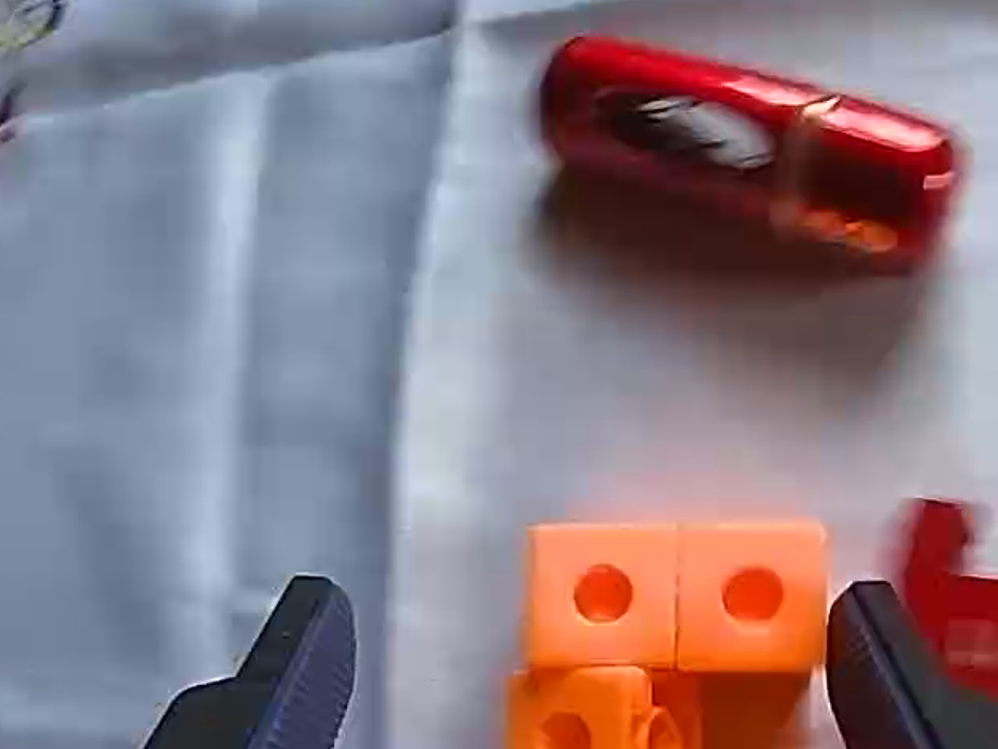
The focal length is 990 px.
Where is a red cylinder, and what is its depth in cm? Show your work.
Location: (749, 152)
Edge pixels: (722, 218), (767, 73)
Size in pixels = sqrt((767 - 722)^2 + (218 - 73)^2) = 152 px
Actual size ≈ 2.4 cm
Depth = focal length * actual size / size in pixels = 990 * 2.4 / 152 = 15.6 cm
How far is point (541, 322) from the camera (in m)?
0.167
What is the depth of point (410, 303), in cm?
17.3
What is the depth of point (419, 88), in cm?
19.3
